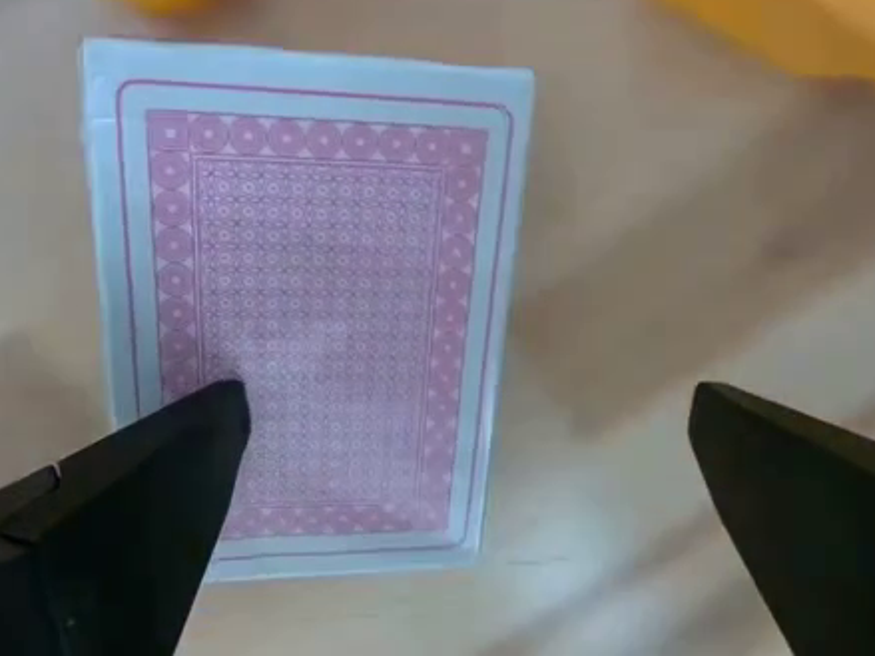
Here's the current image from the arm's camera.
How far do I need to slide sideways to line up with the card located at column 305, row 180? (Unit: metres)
0.028 m to the left.
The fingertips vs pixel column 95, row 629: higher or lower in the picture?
Higher.
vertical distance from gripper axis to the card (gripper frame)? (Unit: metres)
0.038 m up.
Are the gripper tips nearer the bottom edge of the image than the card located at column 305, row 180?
Yes.
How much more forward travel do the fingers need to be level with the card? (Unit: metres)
0.010 m.
